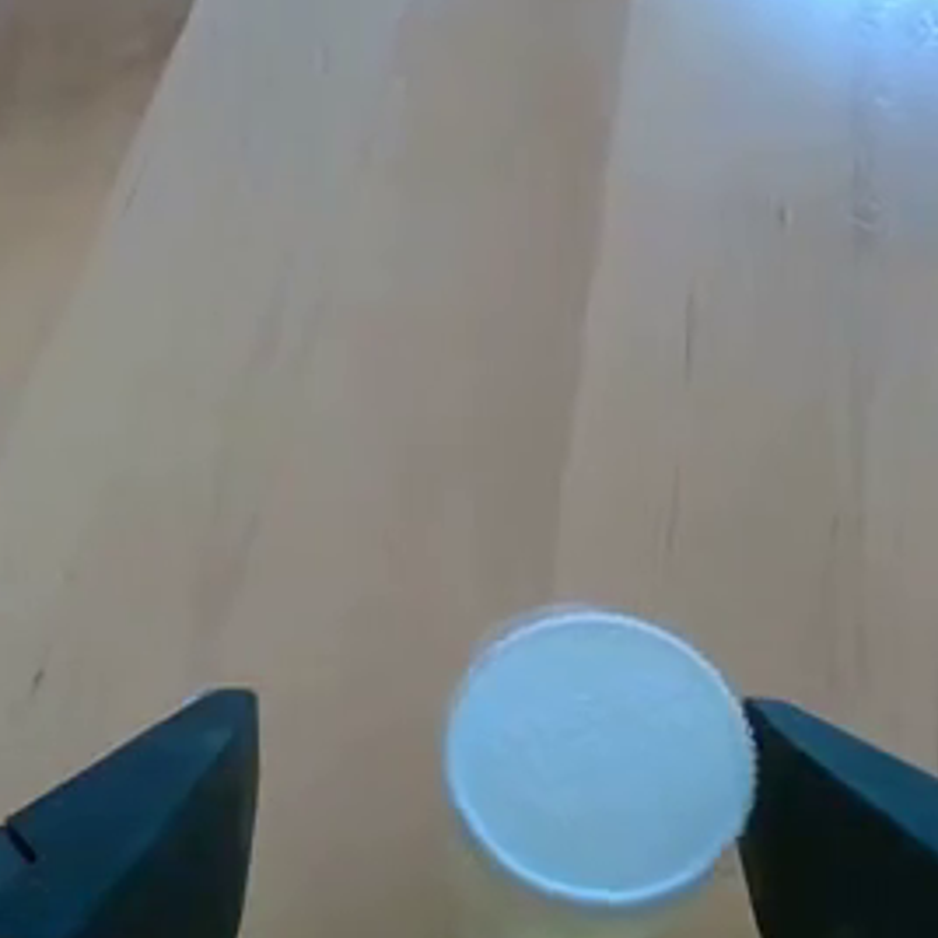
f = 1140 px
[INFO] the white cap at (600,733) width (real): 2.6 cm.
